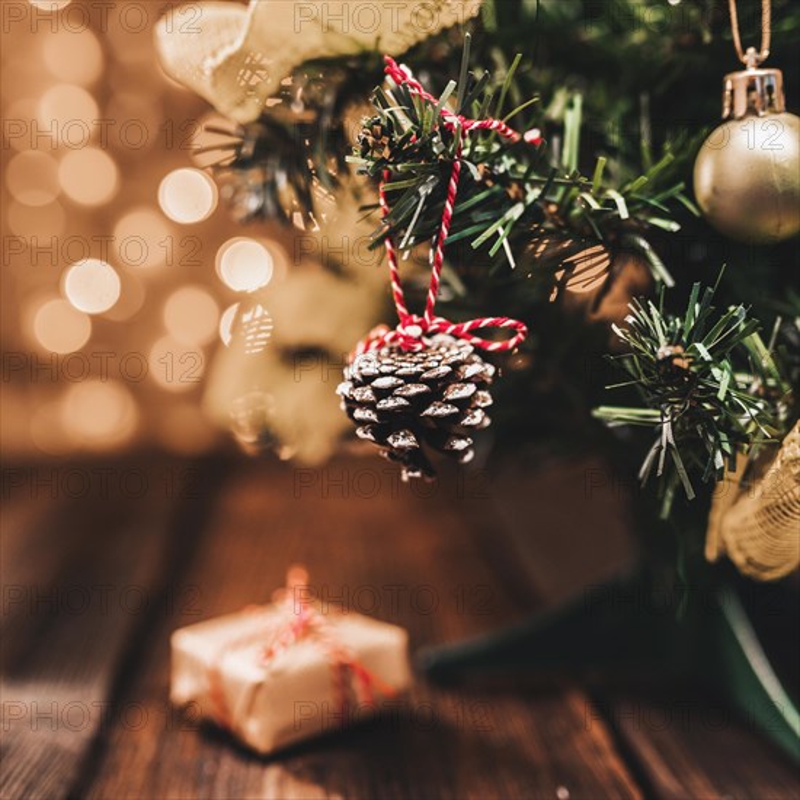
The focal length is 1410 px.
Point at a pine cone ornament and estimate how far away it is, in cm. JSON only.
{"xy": [419, 400], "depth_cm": 38.6}
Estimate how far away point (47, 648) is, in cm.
54.5
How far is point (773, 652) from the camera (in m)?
0.485
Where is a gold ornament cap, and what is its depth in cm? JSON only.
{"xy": [752, 90], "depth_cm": 40.4}
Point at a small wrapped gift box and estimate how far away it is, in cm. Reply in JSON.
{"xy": [287, 669], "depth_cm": 46.4}
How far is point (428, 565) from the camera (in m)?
0.660
